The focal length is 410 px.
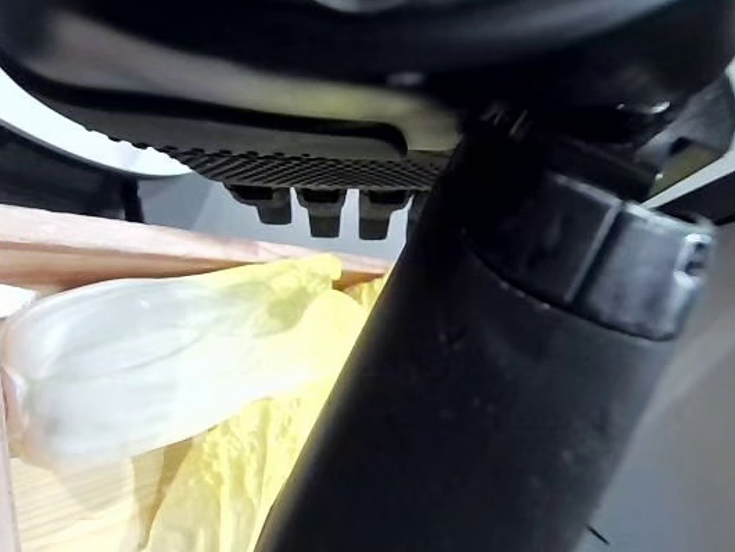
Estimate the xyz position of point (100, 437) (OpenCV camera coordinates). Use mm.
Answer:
(-106, 64, 162)

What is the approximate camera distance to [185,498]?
0.705 ft

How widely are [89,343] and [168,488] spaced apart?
9.5 centimetres

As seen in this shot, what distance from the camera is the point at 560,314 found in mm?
48

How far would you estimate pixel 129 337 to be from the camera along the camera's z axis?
0.17 meters

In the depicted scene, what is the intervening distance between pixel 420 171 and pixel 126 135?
49 millimetres

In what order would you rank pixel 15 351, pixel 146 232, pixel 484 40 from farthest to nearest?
pixel 146 232
pixel 15 351
pixel 484 40

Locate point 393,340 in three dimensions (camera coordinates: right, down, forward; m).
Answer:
(0.003, 0.008, 0.053)

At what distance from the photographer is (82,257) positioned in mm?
178

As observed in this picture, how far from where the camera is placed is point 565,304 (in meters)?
0.05

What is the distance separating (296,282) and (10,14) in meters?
0.21

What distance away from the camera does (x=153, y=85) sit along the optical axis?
4.9 centimetres

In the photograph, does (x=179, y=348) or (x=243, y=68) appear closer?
(x=243, y=68)

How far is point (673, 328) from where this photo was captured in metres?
0.05

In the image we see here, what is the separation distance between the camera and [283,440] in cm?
22.1

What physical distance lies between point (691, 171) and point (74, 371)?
0.647ft

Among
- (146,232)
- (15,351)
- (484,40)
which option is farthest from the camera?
(146,232)

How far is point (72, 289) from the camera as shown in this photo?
178mm

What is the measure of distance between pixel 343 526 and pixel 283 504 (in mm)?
11

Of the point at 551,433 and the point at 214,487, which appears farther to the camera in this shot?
the point at 214,487

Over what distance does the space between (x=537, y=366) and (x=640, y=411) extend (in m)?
0.01

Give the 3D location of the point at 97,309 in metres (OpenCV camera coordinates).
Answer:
(-0.115, 0.015, 0.175)

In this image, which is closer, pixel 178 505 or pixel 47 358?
pixel 47 358
